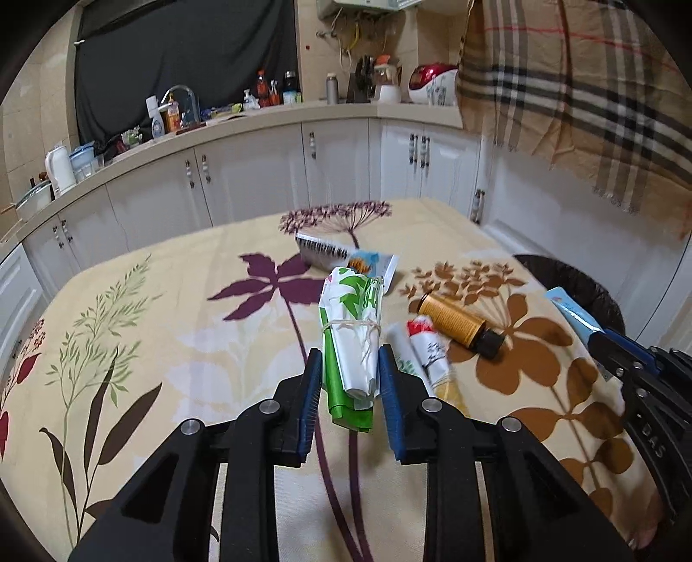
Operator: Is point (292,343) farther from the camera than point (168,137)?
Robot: No
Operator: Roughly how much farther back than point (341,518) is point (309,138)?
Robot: Around 850 mm
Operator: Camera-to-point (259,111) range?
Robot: Around 1200 mm
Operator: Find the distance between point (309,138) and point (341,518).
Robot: Around 1138 mm
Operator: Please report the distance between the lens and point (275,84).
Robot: Around 1177 mm
